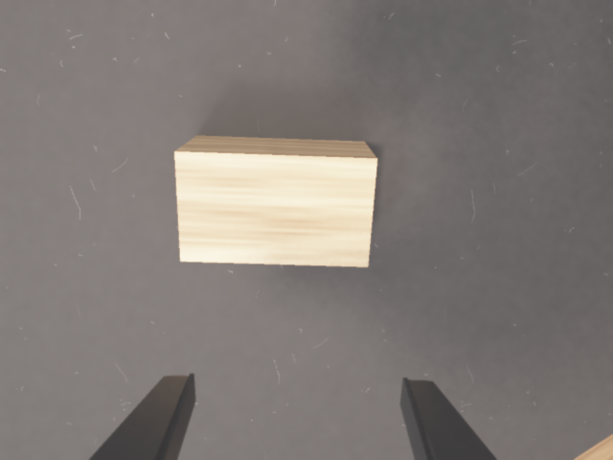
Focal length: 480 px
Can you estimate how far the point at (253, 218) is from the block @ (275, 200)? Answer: 1.3 cm
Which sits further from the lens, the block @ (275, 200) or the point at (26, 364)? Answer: The point at (26, 364)
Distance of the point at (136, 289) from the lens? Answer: 27.9 cm
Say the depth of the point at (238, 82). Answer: 24.2 cm
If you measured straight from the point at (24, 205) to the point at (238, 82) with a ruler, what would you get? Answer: 13.4 cm
